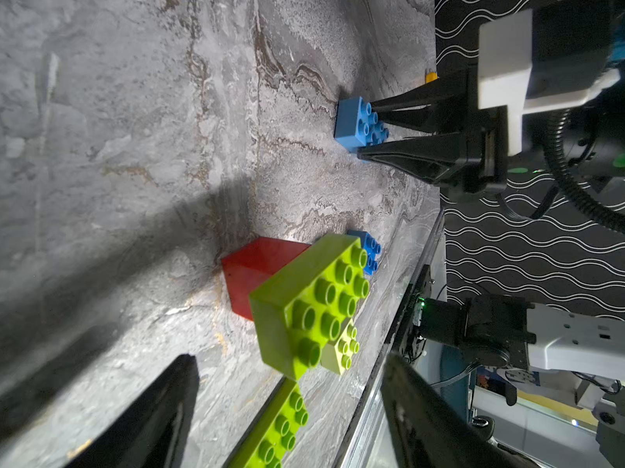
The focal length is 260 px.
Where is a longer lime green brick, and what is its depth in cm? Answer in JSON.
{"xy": [302, 303], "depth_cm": 9.9}
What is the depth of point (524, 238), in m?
0.581
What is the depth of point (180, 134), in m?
0.118
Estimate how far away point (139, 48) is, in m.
0.103
